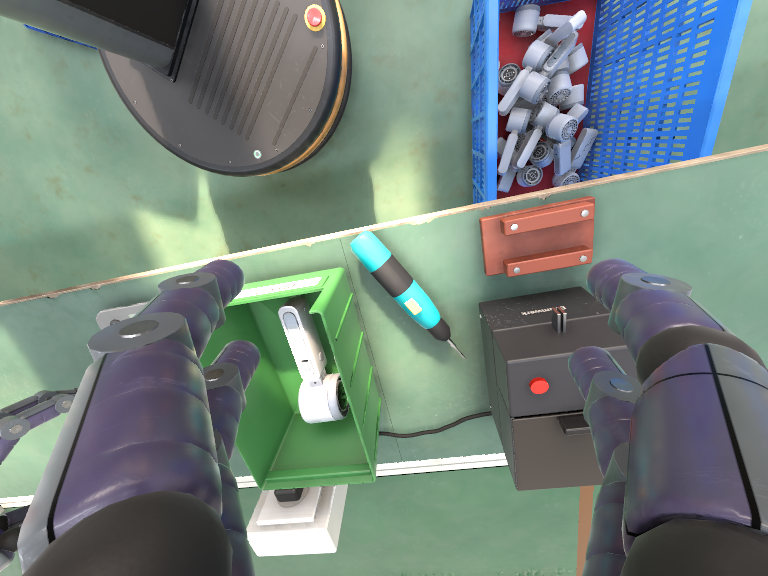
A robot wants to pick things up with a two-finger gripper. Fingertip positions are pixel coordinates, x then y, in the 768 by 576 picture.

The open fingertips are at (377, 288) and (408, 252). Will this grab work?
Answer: No

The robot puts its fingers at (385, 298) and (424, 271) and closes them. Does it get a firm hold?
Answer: Yes

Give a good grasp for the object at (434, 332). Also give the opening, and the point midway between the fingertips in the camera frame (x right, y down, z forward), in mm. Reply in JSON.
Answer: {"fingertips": [[388, 298], [422, 273]], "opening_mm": 54, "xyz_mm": [27, -2, 390]}

